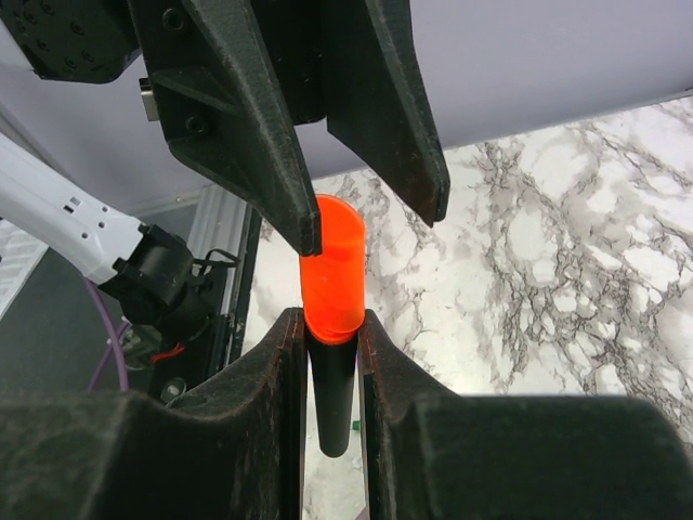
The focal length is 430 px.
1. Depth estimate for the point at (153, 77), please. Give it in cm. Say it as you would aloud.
Thirteen centimetres.
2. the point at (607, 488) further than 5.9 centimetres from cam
No.
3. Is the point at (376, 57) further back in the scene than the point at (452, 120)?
No.
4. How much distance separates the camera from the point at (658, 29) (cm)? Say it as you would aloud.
Fifty-seven centimetres.
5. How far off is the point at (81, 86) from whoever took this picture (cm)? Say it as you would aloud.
Fifty-nine centimetres.
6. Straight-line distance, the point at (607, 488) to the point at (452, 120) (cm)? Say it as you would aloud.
Sixty-eight centimetres.
